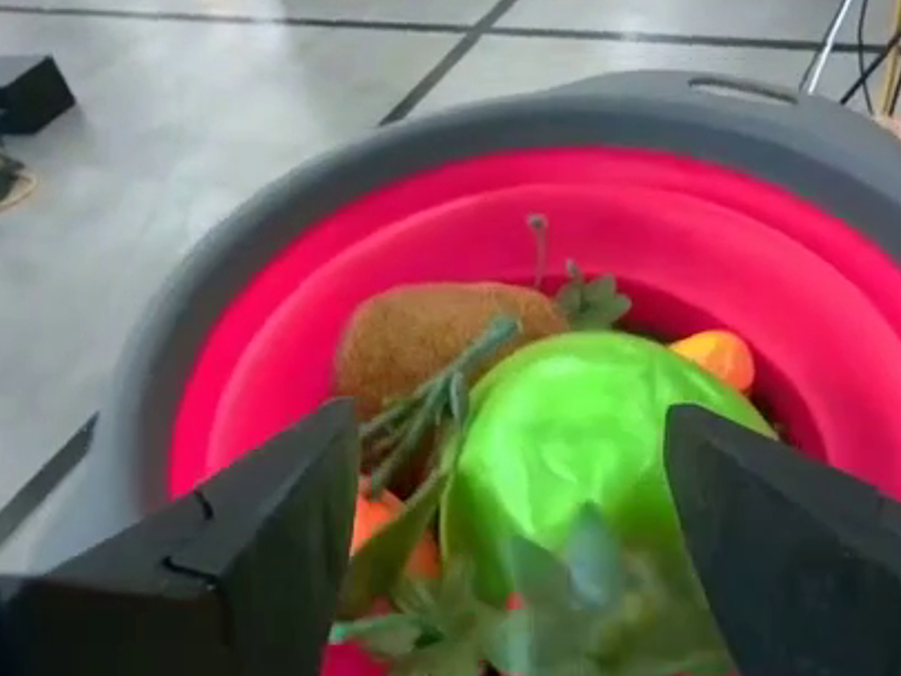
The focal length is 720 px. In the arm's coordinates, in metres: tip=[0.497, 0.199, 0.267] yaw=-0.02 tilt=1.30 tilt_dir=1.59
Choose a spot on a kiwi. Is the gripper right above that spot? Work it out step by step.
Kiwi: pixel (432, 343)
Spot straight below the gripper: (530, 543)
Offset right in the image ≈ -0.020 m
Offset up in the image ≈ 0.073 m
Image right, in the arm's axes = (cos(yaw), sin(yaw)) = (cos(-0.02), sin(-0.02)) = (1.000, -0.020)
Image up, in the arm's axes = (-sin(yaw), cos(yaw)) = (0.020, 1.000)
Move = offset right × image right + offset up × image up = -0.020 × (1.000, -0.020) + 0.073 × (0.020, 1.000) = (-0.019, 0.073) m
Goal = tip + move = (0.497, 0.199) + (-0.019, 0.073) = (0.478, 0.272) m
Distance to move = √((-0.019)² + 0.073²) = 0.075 m
Lined up (within 0.02 m)? 0.075 ≥ 0.02, so no
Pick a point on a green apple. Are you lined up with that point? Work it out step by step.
Green apple: pixel (597, 452)
Spot straight below the gripper: (530, 543)
Offset right in the image ≈ 0.015 m
Offset up in the image ≈ 0.015 m
Image right, in the arm's axes = (cos(yaw), sin(yaw)) = (cos(-0.02), sin(-0.02)) = (1.000, -0.020)
Image up, in the arm's axes = (-sin(yaw), cos(yaw)) = (0.020, 1.000)
Move = offset right × image right + offset up × image up = 0.015 × (1.000, -0.020) + 0.015 × (0.020, 1.000) = (0.015, 0.015) m
Goal = tip + move = (0.497, 0.199) + (0.015, 0.015) = (0.512, 0.214) m
Distance to move = √(0.015² + 0.015²) = 0.021 m
Lined up (within 0.02 m)? 0.021 ≥ 0.02, so no
